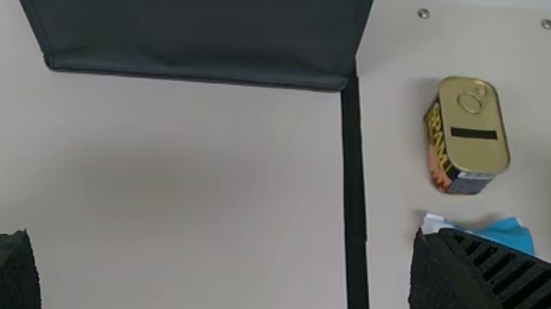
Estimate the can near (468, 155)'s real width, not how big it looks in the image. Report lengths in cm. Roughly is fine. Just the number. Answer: 6
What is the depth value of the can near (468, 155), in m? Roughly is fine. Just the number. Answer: 0.46
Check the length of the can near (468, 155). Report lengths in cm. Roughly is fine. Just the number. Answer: 11
